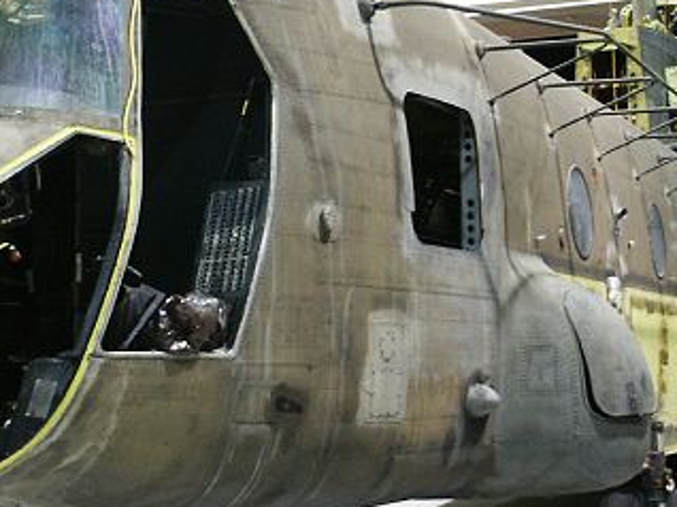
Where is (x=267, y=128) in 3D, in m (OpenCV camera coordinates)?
(-0.34, -0.60, 6.70)

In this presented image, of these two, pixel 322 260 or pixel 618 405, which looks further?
pixel 618 405

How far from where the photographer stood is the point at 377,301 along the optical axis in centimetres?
691

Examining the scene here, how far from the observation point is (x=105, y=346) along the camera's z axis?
19.8 feet

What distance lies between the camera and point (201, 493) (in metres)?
6.17

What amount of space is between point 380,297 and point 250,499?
1206mm

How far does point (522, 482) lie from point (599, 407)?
2.51 ft

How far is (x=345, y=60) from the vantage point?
7.10m

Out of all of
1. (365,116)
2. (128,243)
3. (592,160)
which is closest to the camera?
(128,243)

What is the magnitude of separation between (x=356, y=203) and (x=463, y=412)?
1.38 meters

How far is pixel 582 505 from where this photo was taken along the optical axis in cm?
1437

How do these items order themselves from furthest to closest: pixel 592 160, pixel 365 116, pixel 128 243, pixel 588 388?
pixel 592 160, pixel 588 388, pixel 365 116, pixel 128 243

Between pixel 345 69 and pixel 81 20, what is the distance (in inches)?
57.8

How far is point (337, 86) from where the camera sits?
695 centimetres

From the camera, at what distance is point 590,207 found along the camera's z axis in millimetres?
10058

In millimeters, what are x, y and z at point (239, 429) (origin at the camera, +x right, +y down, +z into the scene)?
(-434, 764, 6142)

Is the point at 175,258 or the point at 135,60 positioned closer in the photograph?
the point at 135,60

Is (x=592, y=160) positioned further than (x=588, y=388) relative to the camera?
Yes

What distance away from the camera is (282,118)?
6579 mm

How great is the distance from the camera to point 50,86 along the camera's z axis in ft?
19.8

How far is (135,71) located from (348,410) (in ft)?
6.20

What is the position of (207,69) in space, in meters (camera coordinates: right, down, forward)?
(-0.73, -1.03, 7.75)

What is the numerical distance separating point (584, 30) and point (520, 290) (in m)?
1.57
